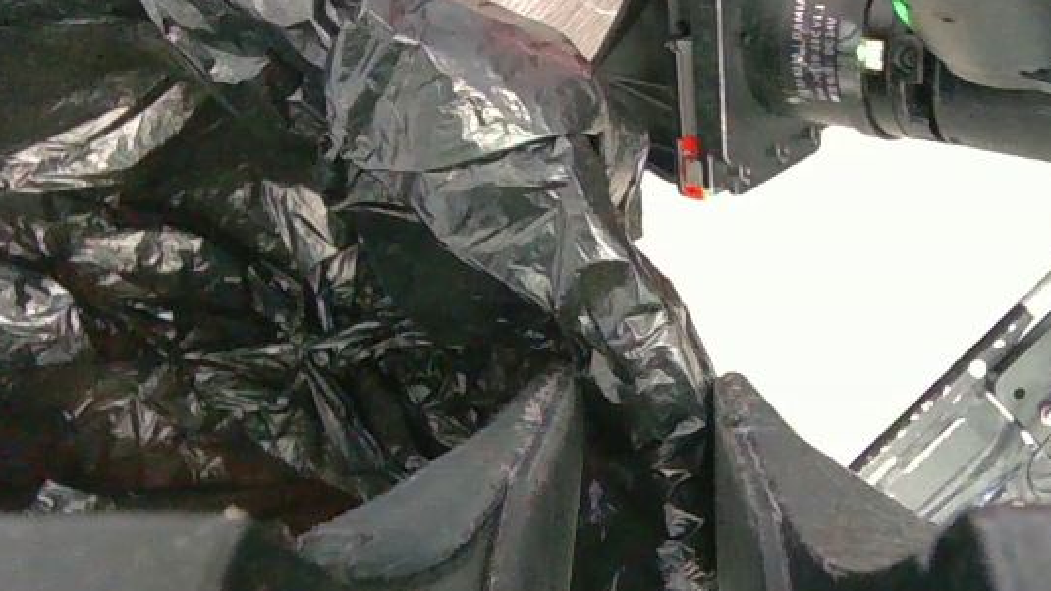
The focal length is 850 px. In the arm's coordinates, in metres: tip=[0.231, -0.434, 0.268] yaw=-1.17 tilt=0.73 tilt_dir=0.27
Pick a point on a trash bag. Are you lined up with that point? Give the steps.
Trash bag: pixel (230, 177)
Spot straight below the gripper: (642, 381)
Error right in the picture ≈ -0.126 m
Error up in the picture ≈ 0.032 m
Picture right, in the arm's axes = (cos(yaw), sin(yaw)) = (cos(-1.17), sin(-1.17)) = (0.390, -0.921)
Picture up, in the arm's axes = (-sin(yaw), cos(yaw)) = (0.921, 0.390)
Move = error right * picture right + error up * picture up = -0.126 * (0.390, -0.921) + 0.032 * (0.921, 0.390) = (-0.020, 0.129) m
Goal = tip + move = (0.231, -0.434) + (-0.020, 0.129) = (0.211, -0.305) m
Length of the move = sqrt((-0.020)^2 + 0.129^2) = 0.131 m
Lined up (within 0.02 m)? 0.131 >= 0.02, so no
